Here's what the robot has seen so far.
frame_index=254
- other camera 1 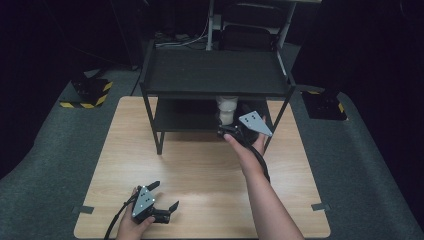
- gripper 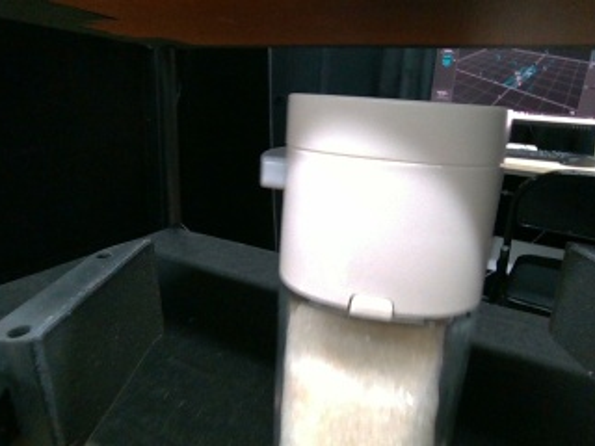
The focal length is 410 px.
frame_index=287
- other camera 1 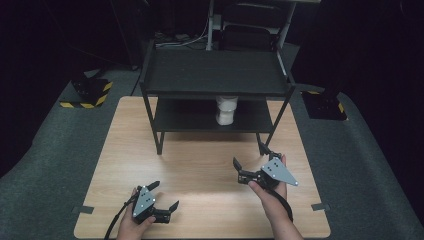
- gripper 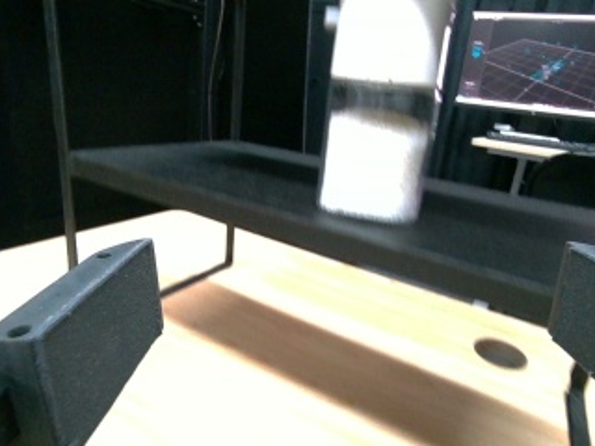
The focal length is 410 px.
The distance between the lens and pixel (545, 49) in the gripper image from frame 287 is 1.4 m.
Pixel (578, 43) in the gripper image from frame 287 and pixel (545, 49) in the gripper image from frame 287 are 0.1 m apart.
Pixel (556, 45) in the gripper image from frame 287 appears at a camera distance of 1.3 m.
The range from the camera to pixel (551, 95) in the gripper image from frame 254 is 1.3 m.
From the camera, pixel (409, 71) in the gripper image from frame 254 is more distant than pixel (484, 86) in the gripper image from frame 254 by 0.2 m.
